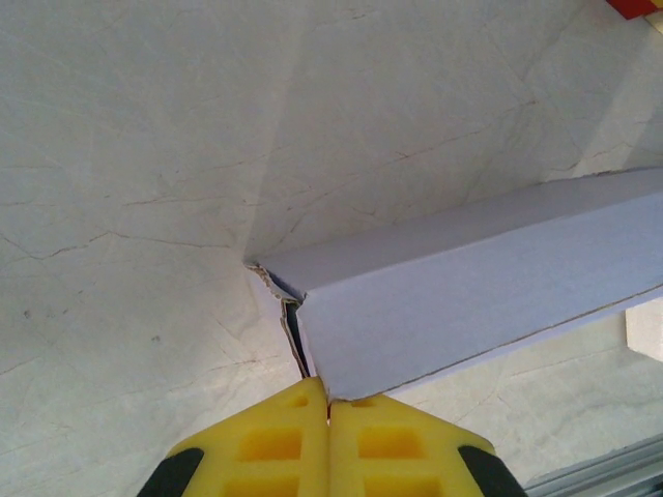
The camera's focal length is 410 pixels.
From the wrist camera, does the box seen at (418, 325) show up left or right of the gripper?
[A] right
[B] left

[A]

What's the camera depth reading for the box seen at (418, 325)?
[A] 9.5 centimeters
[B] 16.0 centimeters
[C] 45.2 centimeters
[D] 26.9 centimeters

[A]

